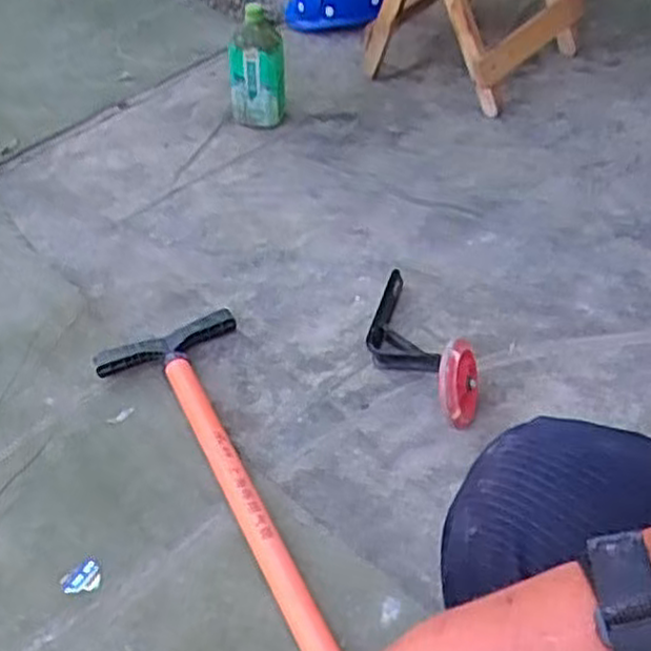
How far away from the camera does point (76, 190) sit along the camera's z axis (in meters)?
1.415

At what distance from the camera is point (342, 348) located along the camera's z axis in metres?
1.106

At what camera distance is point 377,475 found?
38.43 inches

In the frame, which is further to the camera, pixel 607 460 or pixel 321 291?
pixel 321 291

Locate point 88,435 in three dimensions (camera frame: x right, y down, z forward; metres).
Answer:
(-0.309, 0.144, 1.046)

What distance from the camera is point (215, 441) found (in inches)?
38.83

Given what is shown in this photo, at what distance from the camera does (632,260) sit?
1.170m

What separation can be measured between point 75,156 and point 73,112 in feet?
0.466

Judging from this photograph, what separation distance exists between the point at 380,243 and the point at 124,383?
1.441 ft

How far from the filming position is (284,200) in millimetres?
1353

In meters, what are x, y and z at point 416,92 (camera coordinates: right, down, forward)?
(0.167, -0.428, 1.512)

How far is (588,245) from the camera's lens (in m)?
1.216

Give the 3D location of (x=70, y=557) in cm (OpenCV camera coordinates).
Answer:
(-29.3, 26.8, 91.7)

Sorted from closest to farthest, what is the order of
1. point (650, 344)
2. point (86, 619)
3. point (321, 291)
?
1. point (86, 619)
2. point (650, 344)
3. point (321, 291)

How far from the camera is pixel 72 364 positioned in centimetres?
111.8

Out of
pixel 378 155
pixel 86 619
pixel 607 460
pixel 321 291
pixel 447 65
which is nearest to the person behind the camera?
pixel 607 460

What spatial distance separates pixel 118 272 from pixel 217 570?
0.550 m

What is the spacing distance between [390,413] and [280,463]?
154 millimetres

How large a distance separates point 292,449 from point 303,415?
5.4cm

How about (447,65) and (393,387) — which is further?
(447,65)

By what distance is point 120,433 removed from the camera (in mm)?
1043

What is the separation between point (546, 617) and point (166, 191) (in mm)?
1193

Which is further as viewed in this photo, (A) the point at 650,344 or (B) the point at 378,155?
(B) the point at 378,155
